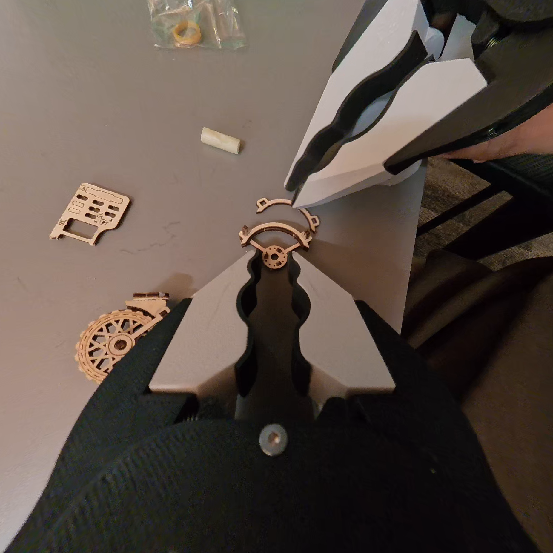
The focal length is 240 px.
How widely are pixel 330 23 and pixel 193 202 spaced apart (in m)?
0.217

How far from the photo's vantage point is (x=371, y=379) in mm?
66

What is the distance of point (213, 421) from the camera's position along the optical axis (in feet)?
0.175

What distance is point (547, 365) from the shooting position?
13.5 cm

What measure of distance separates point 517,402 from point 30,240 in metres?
0.284

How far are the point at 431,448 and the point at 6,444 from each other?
0.573 ft

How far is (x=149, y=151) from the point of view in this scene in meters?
0.159

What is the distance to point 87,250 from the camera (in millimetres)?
138

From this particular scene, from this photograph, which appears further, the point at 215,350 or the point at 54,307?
the point at 54,307

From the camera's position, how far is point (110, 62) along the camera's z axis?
0.169 m

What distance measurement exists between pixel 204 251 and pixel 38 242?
3.52 inches

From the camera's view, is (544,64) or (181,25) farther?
(181,25)

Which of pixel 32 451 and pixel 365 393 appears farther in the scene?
pixel 32 451

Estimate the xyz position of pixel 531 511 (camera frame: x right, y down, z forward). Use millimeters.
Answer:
(120, 110, 112)

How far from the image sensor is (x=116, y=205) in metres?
0.144

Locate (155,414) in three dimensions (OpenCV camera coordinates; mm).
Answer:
(-29, 33, 58)

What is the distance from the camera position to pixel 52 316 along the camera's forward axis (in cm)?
12.8
